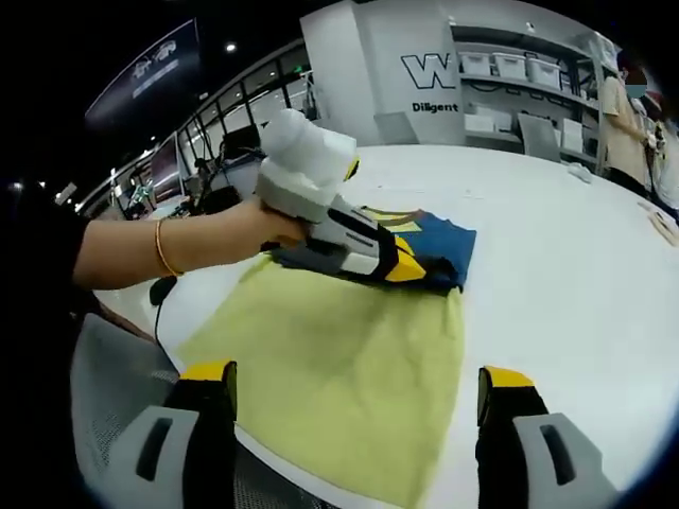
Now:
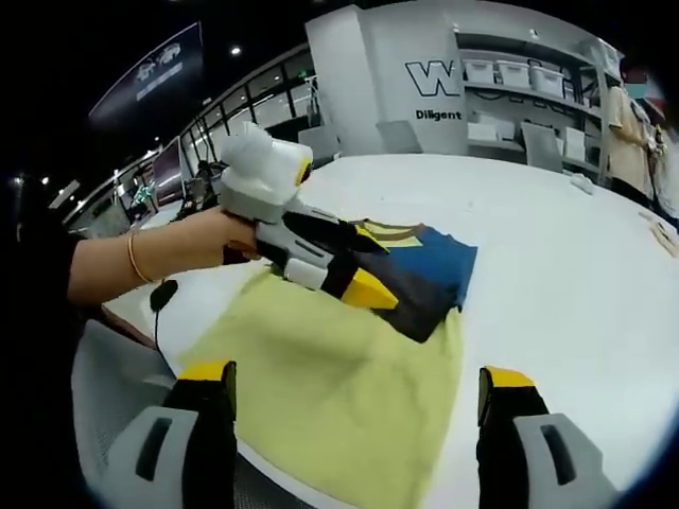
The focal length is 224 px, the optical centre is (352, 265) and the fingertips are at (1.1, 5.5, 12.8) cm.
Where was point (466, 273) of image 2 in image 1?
[465, 256]
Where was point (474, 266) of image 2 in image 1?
[474, 250]
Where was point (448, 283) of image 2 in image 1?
[448, 265]
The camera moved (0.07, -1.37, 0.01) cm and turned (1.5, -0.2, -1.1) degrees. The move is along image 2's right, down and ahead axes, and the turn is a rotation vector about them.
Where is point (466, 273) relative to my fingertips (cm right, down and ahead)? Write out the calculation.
In image 1: (465, 256)
Lens distortion: small
Corrected for the turn = (465, 256) rotated by (-1.5, 0.2, 1.1) degrees = (466, 264)
Shift in y = 264 - 273 = -9 px, too small to triangulate
Depth: about 29.1 cm
Right of the camera: about 16.3 cm
Down from the camera: about 1.1 cm
Offset = (right, down, depth) - fingertips = (16.3, 1.1, 29.1) - (1.1, 5.5, 12.8) = (15.2, -4.4, 16.3) cm
Between the fingers? no
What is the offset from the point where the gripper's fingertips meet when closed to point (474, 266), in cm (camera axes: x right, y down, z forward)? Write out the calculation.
In image 1: (474, 250)
Lens distortion: too large to triangulate
Depth: about 30.9 cm
Right of the camera: about 18.9 cm
Down from the camera: about 0.2 cm
Offset = (right, down, depth) - fingertips = (18.9, 0.2, 30.9) - (1.1, 5.5, 12.8) = (17.8, -5.3, 18.1) cm
Between the fingers? no
